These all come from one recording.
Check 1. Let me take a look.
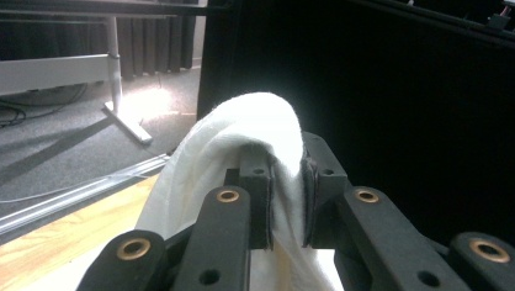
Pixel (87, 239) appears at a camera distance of 40.3 cm.
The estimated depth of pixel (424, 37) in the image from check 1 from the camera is 83.5 cm.
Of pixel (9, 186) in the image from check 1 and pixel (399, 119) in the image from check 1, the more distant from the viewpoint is pixel (9, 186) in the image from check 1.
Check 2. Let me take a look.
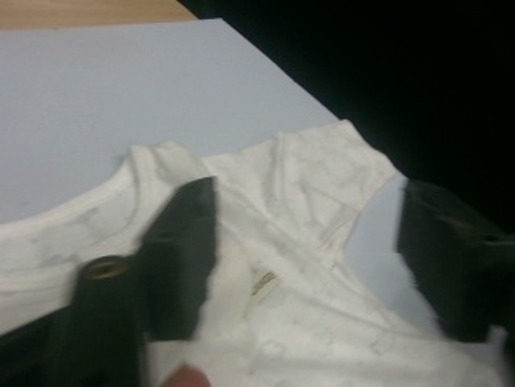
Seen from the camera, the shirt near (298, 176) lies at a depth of 29.2 cm.
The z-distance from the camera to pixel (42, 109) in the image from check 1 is 159.2 cm.
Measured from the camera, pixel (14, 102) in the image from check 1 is 158.0 cm away.
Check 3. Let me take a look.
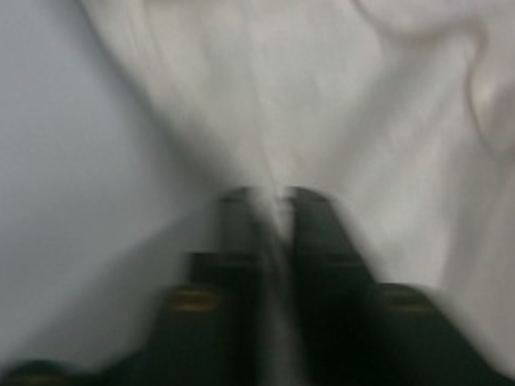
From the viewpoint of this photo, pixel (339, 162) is 14.8 cm away.
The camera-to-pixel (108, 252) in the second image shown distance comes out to 18.9 cm.
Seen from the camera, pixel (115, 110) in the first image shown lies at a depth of 166.4 cm.
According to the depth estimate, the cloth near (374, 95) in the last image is 17.0 cm from the camera.
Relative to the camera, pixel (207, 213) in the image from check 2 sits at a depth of 8.4 cm.
